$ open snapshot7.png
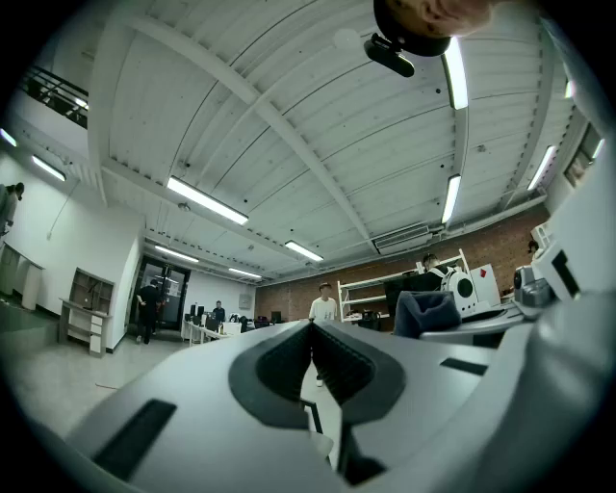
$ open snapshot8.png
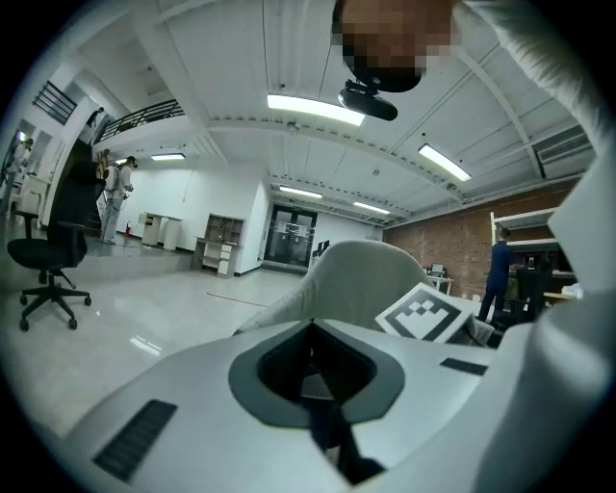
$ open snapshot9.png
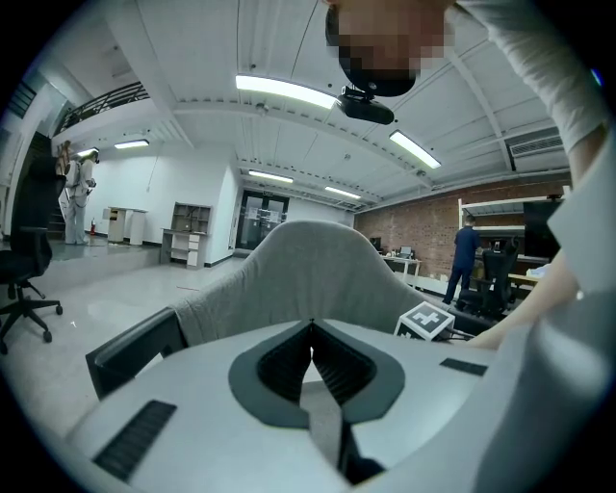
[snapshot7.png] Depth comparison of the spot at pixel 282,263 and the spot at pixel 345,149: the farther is the spot at pixel 282,263.
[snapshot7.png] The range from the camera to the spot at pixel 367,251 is 4.2 metres.
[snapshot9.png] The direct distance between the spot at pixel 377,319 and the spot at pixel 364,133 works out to 3.0 metres.
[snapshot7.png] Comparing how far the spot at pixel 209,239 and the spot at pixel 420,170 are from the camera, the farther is the spot at pixel 209,239.
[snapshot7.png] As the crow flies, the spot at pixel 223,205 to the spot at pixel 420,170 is 2.9 metres.
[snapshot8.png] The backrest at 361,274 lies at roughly 0.3 metres from the camera.
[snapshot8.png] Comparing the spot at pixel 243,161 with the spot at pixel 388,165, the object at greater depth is the spot at pixel 243,161.
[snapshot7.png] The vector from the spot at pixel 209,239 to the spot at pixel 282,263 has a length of 2.4 metres.
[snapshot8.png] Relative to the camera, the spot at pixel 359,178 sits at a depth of 3.4 metres.
